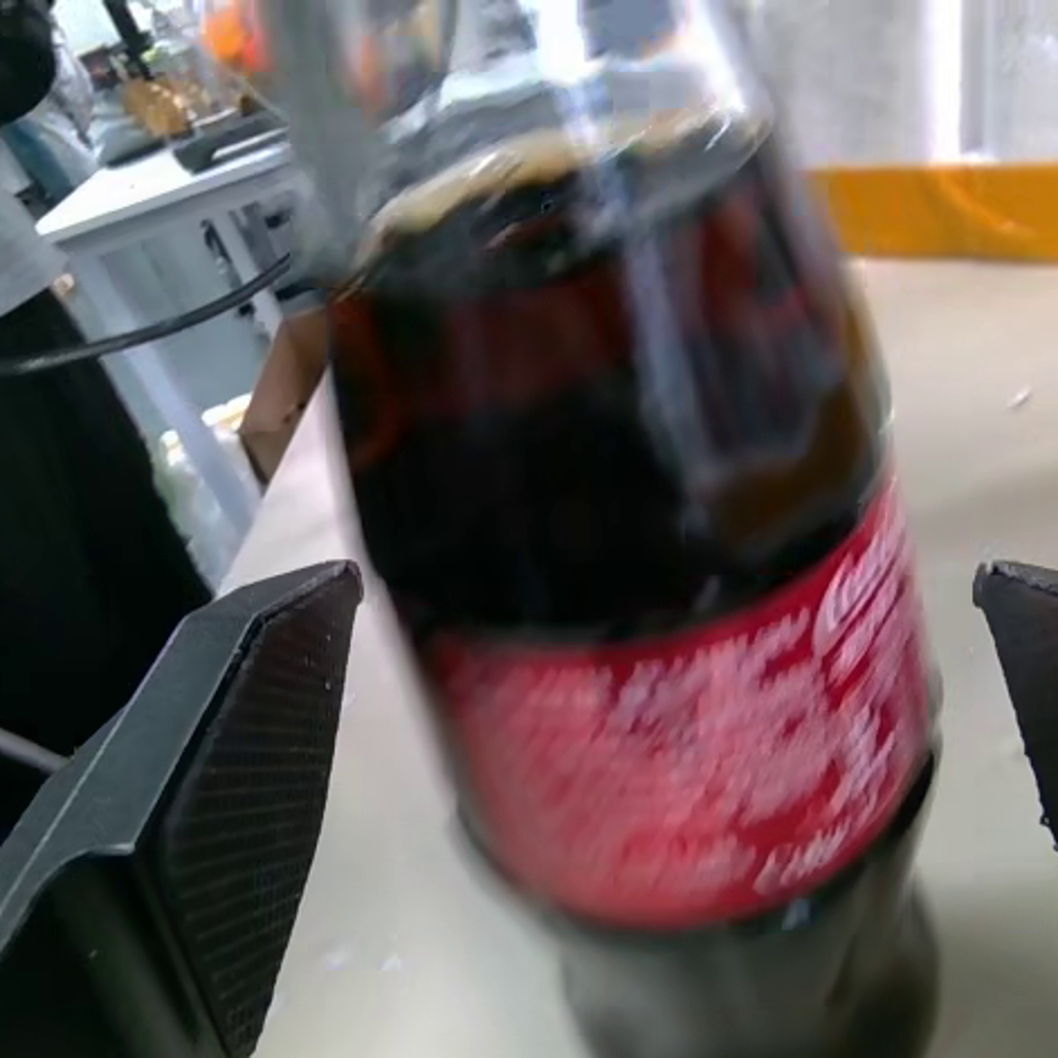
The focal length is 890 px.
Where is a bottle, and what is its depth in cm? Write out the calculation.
Location: (744, 776)
Opposite edges: (382, 578), (892, 483)
Size in pixels = √((892 - 382)² + (578 - 483)²) = 519 px
Real size ≈ 4.7 cm
Distance from the camera = focal length · real size / size in pixels = 890 · 4.7 / 519 = 8.1 cm
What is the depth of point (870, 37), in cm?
29.7
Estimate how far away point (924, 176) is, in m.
0.312
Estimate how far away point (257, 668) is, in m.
0.074
